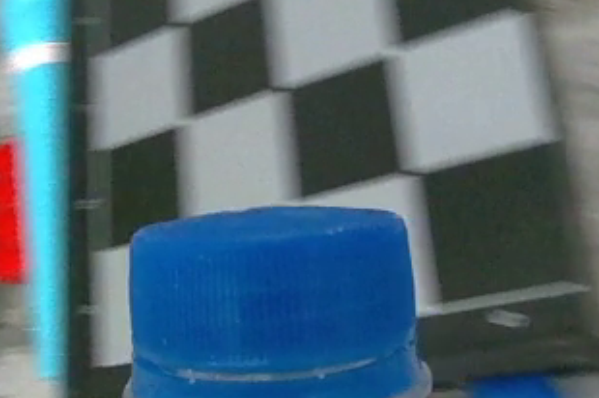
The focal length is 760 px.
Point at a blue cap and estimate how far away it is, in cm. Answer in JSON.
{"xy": [275, 315], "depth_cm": 7.3}
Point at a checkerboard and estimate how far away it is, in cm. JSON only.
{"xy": [304, 28], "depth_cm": 25.1}
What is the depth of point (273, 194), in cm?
24.1
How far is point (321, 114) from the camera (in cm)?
23.9
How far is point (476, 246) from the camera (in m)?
0.204
